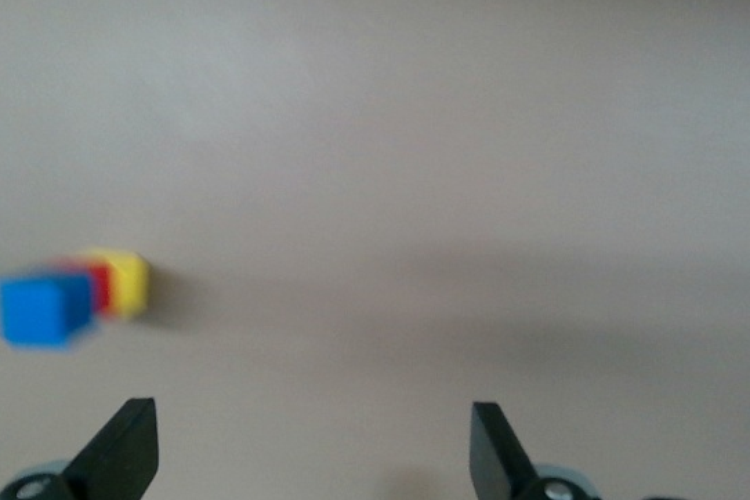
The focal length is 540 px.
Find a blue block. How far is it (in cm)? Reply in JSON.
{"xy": [46, 308], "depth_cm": 40.9}
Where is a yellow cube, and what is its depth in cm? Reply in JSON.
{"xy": [129, 270], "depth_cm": 52.7}
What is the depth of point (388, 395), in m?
0.548
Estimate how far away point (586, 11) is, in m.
0.487
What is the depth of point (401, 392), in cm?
54.7
